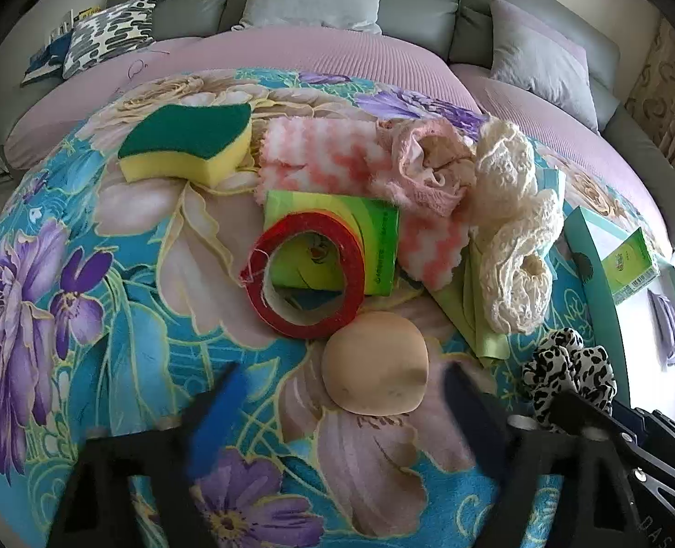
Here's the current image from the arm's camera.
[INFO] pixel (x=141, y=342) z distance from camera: 118 millimeters.
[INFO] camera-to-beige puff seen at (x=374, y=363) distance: 118 millimeters.
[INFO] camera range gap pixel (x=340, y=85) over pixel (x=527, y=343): 148 millimeters.
